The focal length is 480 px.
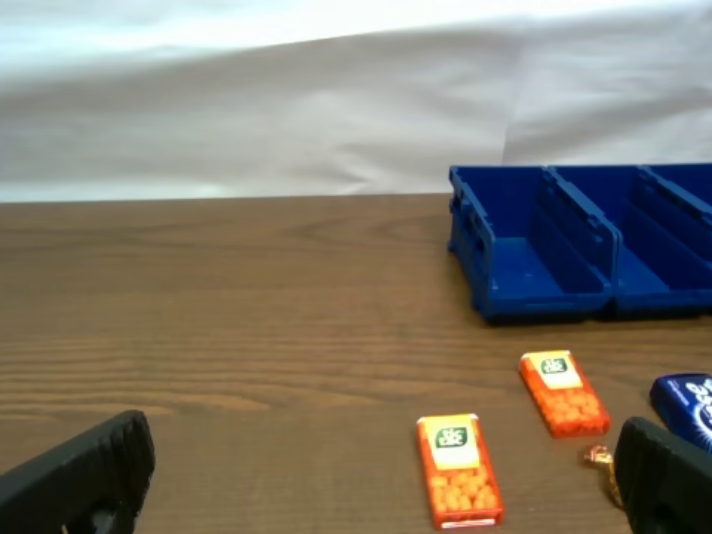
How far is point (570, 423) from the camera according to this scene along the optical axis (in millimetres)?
296

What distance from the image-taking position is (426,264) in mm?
480

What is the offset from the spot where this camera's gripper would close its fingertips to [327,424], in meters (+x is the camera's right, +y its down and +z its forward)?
(-0.022, 0.067, 0.216)

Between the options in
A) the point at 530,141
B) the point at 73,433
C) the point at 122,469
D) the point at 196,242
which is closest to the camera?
the point at 122,469

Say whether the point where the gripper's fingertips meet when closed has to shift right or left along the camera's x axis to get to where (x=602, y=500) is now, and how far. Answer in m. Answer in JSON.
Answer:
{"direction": "right", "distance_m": 0.134}

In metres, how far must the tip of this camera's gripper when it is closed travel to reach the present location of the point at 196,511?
0.214

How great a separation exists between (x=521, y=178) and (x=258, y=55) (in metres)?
0.314

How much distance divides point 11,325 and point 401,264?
0.342 m

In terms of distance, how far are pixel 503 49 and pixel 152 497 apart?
0.530 meters

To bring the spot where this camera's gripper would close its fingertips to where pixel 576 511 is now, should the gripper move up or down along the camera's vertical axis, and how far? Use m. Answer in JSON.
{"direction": "down", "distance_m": 0.098}

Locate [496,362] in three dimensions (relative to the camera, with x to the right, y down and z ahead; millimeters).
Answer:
(105, 72, 357)

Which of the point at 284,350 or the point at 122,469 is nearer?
the point at 122,469

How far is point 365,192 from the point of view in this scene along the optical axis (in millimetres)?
625

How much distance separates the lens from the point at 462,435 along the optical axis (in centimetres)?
28.5

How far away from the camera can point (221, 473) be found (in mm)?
283

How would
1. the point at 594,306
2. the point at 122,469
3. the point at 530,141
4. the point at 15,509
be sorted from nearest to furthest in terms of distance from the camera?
1. the point at 15,509
2. the point at 122,469
3. the point at 594,306
4. the point at 530,141

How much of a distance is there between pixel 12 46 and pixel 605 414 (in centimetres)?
66.8

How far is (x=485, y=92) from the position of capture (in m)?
0.554

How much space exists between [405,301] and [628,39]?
1.320 ft

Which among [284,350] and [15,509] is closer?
[15,509]

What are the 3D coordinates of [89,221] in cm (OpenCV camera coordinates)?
(-30.8, -5.2, 56.7)

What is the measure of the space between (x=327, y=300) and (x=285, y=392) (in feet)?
0.366

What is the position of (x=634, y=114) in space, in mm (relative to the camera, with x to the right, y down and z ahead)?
(343, -187, 576)

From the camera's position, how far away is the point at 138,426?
0.098m

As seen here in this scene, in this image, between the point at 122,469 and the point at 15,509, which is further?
the point at 122,469

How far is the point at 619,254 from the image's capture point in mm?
360

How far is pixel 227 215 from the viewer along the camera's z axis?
580mm
